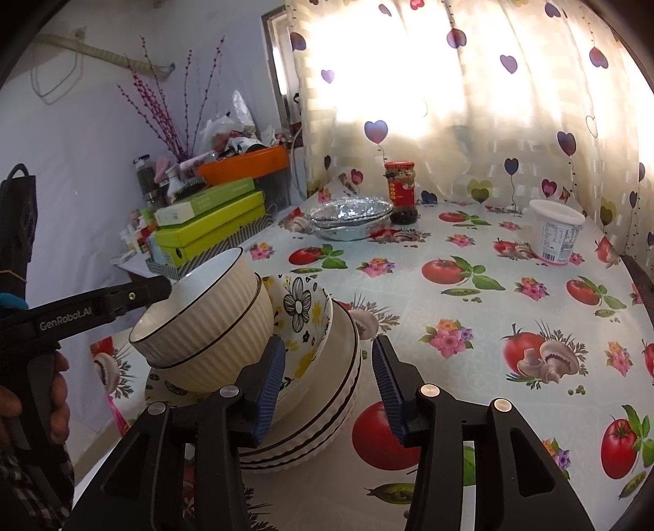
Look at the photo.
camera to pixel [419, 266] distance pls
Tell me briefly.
The range from the camera to pixel [419, 266] is 0.373 m.
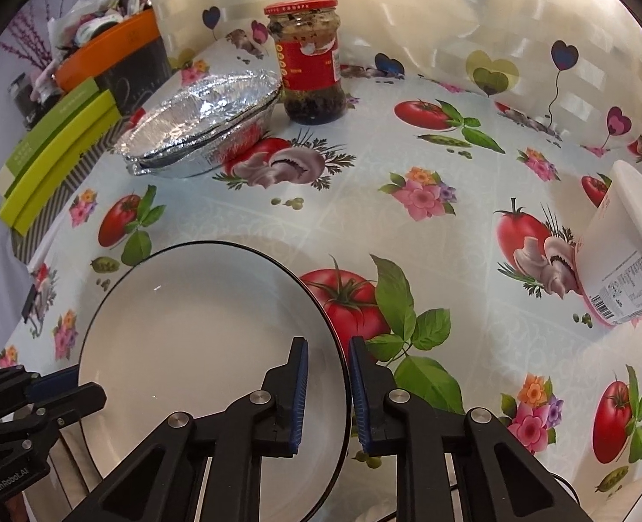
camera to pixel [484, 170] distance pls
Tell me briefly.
The range from the camera to pixel [484, 170] is 0.203 m.
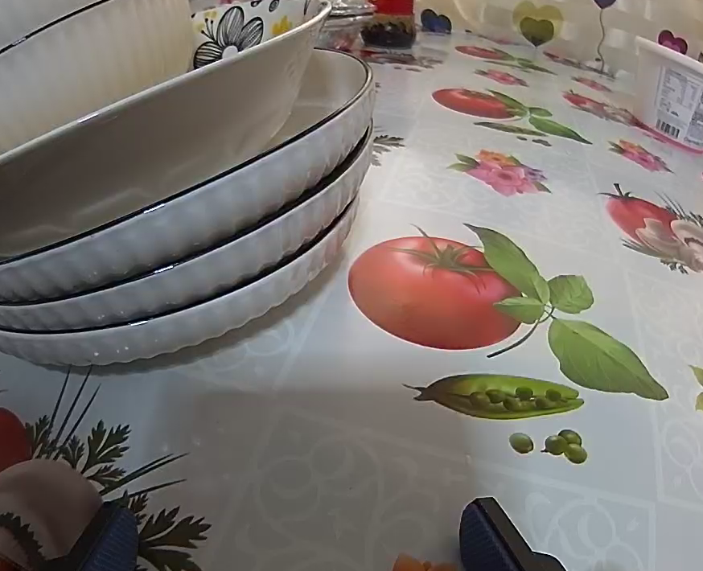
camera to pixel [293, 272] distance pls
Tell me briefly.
The range from the camera to pixel [293, 272] is 0.148 m.
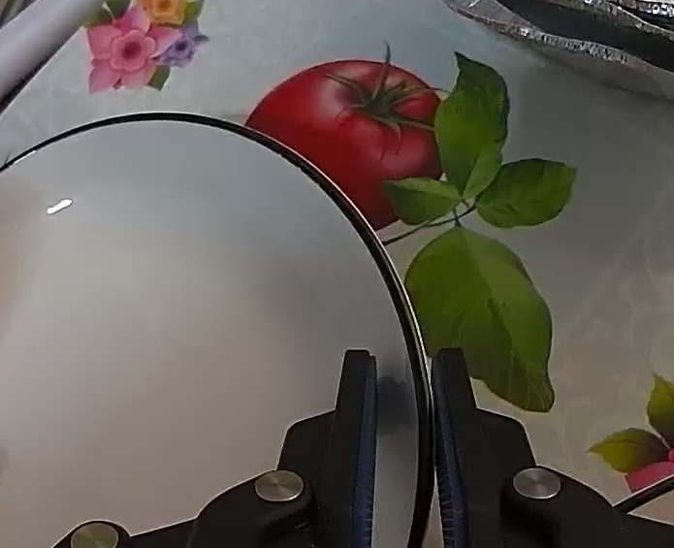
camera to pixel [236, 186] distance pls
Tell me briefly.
The range from the camera to pixel [236, 186] is 0.148 m.
